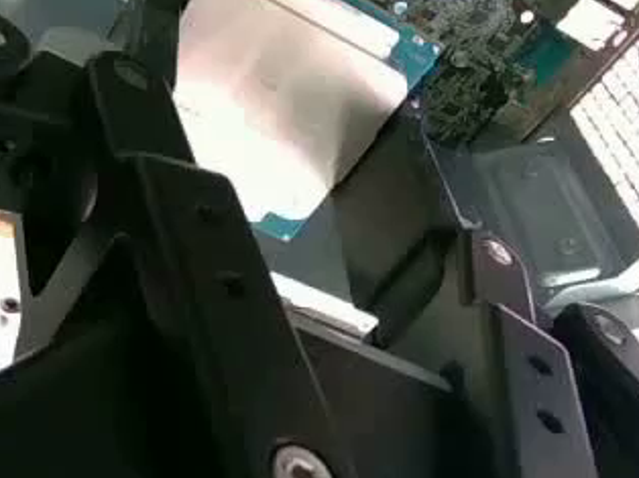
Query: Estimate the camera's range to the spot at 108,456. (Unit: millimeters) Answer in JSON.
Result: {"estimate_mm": 66}
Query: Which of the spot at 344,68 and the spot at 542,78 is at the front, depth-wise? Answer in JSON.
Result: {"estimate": "spot at 344,68"}
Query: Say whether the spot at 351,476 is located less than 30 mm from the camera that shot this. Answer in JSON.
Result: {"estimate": false}
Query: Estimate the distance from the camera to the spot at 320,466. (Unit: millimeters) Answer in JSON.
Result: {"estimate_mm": 67}
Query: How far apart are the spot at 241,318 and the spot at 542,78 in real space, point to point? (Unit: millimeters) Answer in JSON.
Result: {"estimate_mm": 317}
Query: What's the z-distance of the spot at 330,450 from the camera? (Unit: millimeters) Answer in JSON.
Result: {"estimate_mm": 68}
